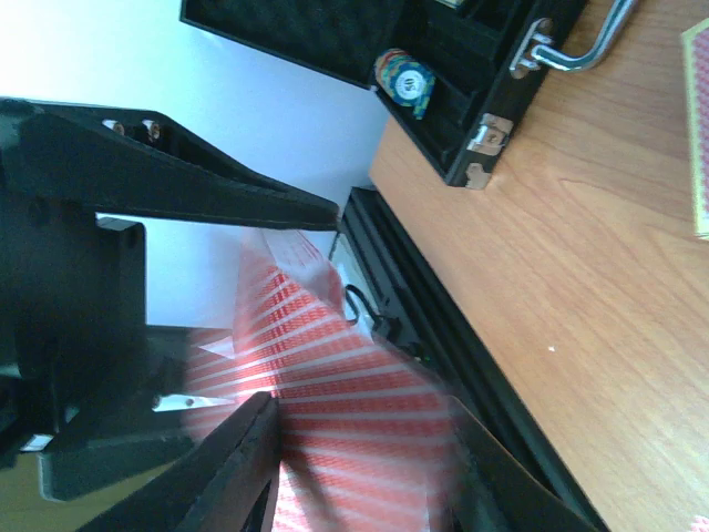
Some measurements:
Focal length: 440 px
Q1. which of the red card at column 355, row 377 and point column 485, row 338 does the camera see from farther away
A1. point column 485, row 338

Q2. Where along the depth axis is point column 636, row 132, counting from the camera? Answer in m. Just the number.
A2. 0.223

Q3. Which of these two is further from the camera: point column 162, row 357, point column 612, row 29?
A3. point column 612, row 29

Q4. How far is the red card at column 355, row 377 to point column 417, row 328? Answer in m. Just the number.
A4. 0.311

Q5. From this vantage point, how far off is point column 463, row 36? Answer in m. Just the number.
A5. 0.355

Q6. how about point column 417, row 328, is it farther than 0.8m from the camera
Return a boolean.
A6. False

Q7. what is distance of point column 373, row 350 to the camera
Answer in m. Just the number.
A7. 0.090

